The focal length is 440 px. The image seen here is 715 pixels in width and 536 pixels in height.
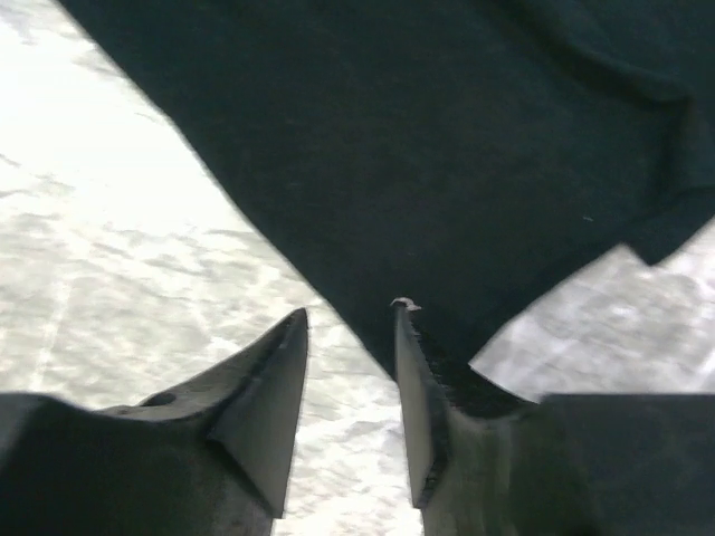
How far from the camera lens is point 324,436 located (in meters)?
0.220

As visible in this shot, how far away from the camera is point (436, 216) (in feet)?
0.614

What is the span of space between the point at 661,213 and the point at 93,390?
0.276 m

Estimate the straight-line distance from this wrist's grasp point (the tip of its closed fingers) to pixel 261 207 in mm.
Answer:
72

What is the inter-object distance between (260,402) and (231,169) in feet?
0.413

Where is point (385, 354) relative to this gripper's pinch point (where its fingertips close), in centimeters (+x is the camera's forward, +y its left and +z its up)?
(5.5, -1.4, -2.3)

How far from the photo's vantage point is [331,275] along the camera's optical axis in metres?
0.196

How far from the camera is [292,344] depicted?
11.9 centimetres

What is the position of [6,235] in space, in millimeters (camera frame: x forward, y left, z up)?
(198, 164, 14)

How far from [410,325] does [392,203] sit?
7.5 cm

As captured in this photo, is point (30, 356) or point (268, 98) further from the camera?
point (30, 356)

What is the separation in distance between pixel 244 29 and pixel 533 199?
5.34 inches

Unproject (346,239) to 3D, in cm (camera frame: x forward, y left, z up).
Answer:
(19.1, 0.9, 1.1)

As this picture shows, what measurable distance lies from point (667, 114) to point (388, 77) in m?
0.111

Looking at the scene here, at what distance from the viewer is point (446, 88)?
0.571 ft

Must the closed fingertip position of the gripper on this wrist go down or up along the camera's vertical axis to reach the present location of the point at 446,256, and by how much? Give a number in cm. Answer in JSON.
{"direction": "up", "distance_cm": 2.3}

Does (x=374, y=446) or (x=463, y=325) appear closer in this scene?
(x=463, y=325)

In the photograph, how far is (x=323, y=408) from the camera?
215 millimetres

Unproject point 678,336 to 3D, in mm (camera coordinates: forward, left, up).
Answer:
(199, -143, -33)

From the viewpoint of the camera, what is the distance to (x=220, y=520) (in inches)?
2.81

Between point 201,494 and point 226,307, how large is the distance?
0.486 feet

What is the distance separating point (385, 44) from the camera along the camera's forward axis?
0.171 meters

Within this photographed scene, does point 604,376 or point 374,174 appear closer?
point 374,174

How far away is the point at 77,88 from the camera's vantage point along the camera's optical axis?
18.0cm

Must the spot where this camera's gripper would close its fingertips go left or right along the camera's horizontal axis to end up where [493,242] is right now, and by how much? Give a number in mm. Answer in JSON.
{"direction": "right", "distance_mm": 60}
